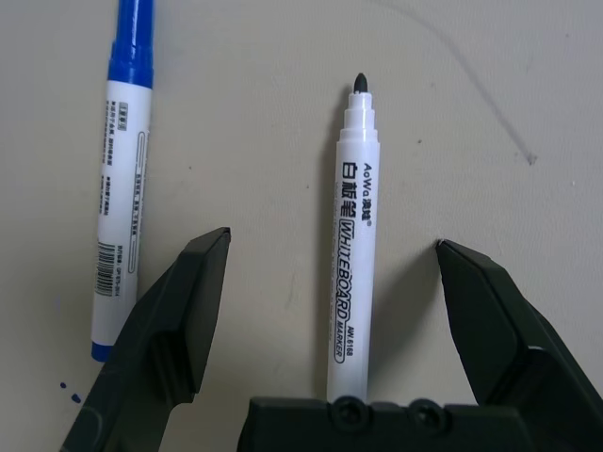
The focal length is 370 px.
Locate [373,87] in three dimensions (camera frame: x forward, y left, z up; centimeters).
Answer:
(12.7, -2.5, 4.9)

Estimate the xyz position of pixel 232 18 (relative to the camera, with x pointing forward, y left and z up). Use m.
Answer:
(0.127, 0.023, 0.072)

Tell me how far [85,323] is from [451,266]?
0.146 m

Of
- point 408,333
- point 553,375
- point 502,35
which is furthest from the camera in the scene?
point 408,333

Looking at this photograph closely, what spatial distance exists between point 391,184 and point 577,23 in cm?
7.6

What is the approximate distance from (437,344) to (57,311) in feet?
0.514

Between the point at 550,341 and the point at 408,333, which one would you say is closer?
the point at 550,341

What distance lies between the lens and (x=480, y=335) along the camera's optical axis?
0.094 metres

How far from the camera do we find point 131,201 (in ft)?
0.449

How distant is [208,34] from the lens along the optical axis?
0.421ft

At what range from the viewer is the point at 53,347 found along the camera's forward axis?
160 millimetres

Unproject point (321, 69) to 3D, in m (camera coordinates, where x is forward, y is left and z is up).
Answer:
(0.127, -0.007, 0.055)

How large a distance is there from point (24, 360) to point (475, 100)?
8.27 inches

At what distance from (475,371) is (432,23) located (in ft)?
0.354

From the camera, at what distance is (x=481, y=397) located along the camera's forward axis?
0.091m

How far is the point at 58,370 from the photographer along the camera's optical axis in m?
0.162

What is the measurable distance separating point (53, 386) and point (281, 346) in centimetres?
10.5

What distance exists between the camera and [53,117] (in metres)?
0.140

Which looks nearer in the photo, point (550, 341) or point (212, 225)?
point (550, 341)

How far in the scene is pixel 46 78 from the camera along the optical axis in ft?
0.449

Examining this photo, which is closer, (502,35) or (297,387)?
(502,35)

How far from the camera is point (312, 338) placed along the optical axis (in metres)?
0.148

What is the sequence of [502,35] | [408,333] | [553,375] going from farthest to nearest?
[408,333], [502,35], [553,375]
